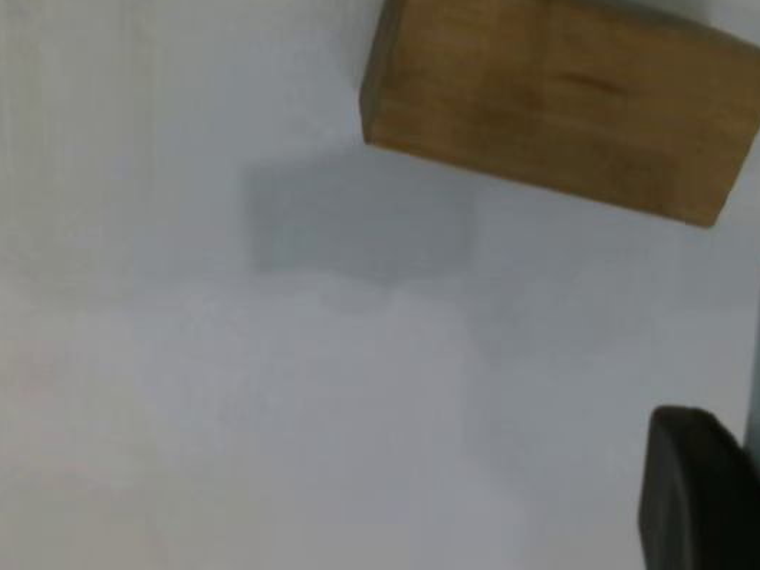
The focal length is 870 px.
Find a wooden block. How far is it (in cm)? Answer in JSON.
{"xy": [503, 75], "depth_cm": 14.5}
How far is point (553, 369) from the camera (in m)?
0.20
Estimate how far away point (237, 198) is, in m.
0.18
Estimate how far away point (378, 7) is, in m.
0.17
